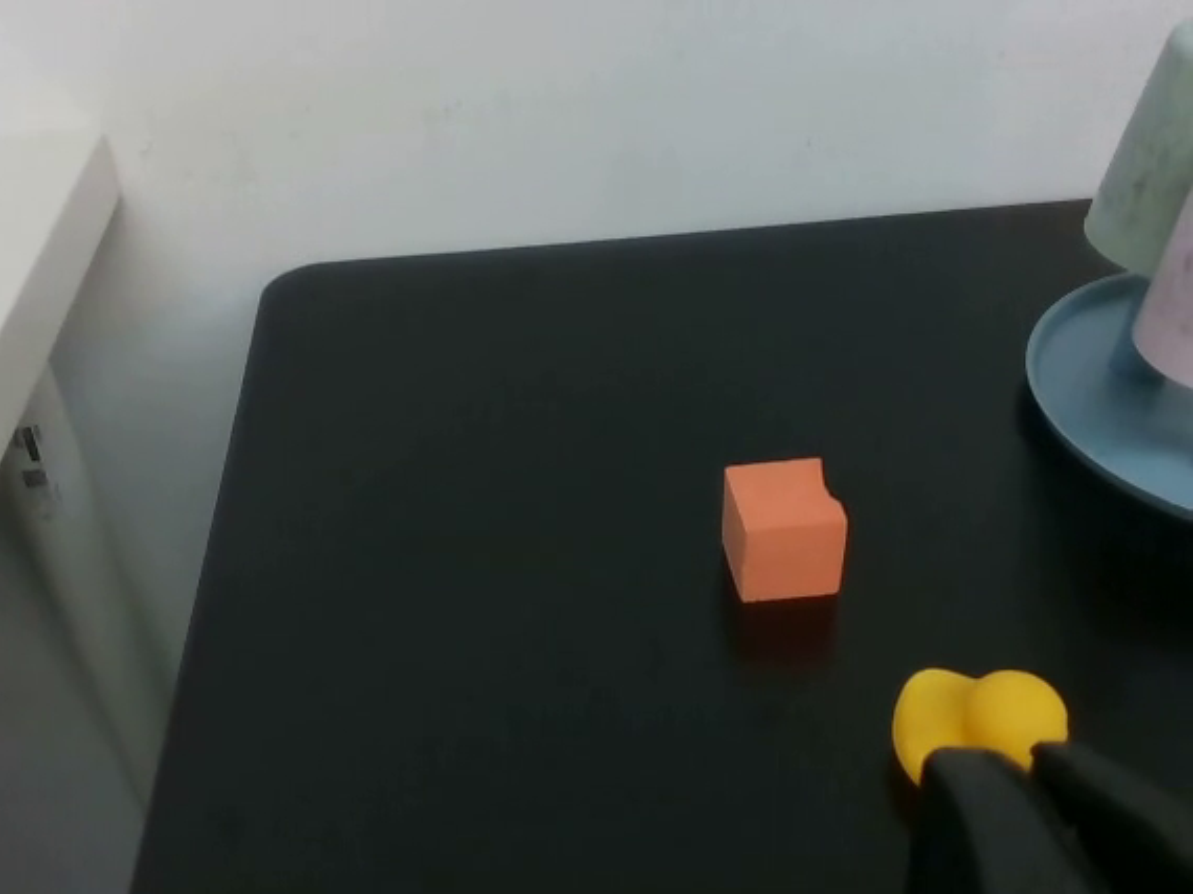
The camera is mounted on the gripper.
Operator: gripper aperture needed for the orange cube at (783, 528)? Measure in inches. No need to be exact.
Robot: 2
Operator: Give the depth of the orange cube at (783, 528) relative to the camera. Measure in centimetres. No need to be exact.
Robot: 47
